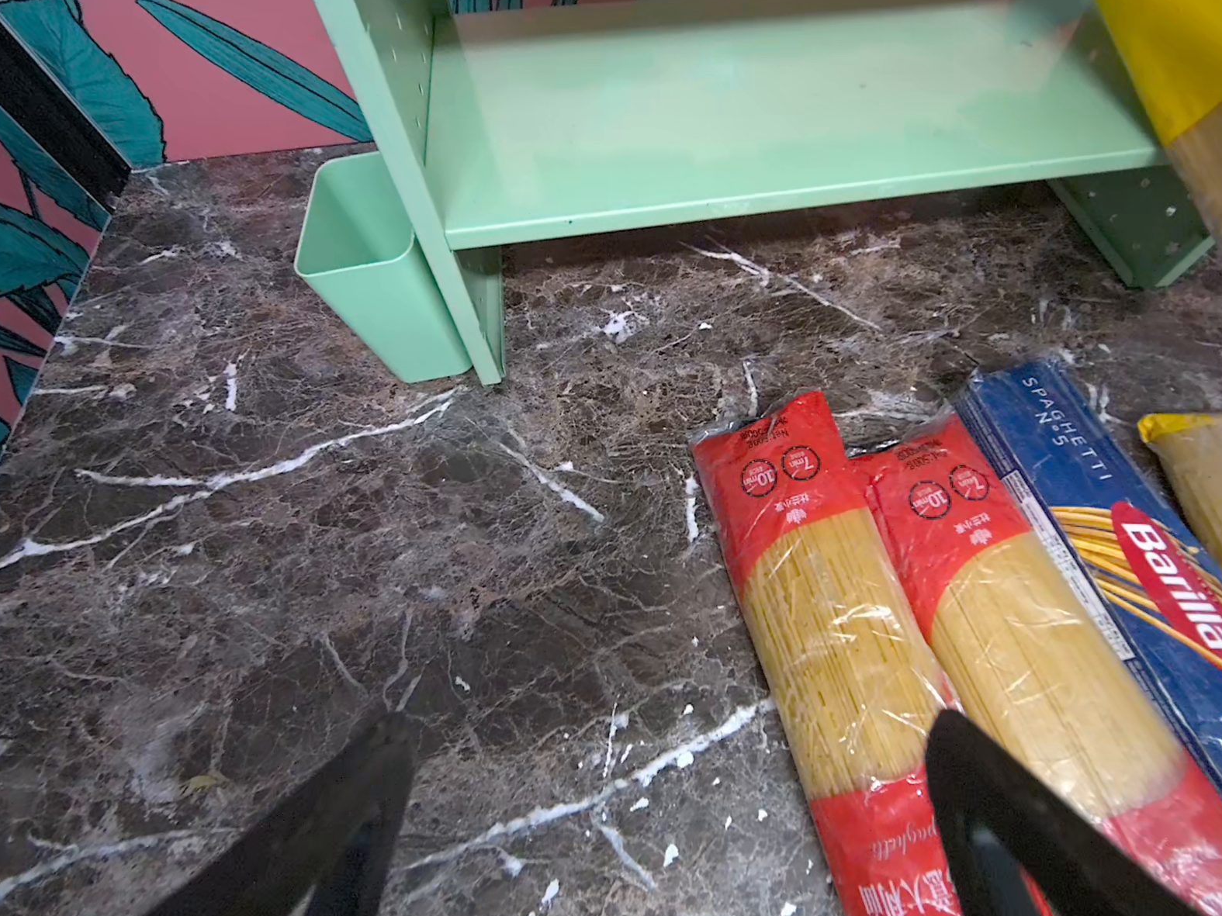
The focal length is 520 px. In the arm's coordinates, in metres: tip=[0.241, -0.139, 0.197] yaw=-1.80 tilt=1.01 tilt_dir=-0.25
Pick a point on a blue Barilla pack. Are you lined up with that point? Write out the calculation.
Blue Barilla pack: pixel (1210, 699)
Going straight down, the gripper lands at: (649, 766)
Error right in the image ≈ 0.252 m
Error up in the image ≈ 0.021 m
Image right, in the arm's axes = (cos(yaw), sin(yaw)) = (cos(-1.80), sin(-1.80)) = (-0.227, -0.974)
Image up, in the arm's axes = (-sin(yaw), cos(yaw)) = (0.974, -0.227)
Move = error right × image right + error up × image up = 0.252 × (-0.227, -0.974) + 0.021 × (0.974, -0.227) = (-0.037, -0.250) m
Goal = tip + move = (0.241, -0.139) + (-0.037, -0.250) = (0.204, -0.389) m
Distance to move = √((-0.037)² + (-0.250)²) = 0.253 m
Lined up (within 0.02 m)? 0.253 ≥ 0.02, so no
